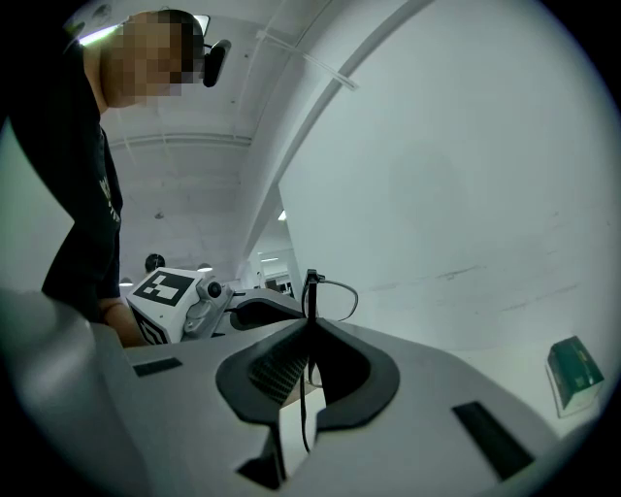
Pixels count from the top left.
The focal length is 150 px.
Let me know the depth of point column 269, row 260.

about 5.04 m

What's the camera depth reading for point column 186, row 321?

about 0.11 m

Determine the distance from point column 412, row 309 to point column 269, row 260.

about 4.95 m

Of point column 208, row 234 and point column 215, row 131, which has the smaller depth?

point column 215, row 131

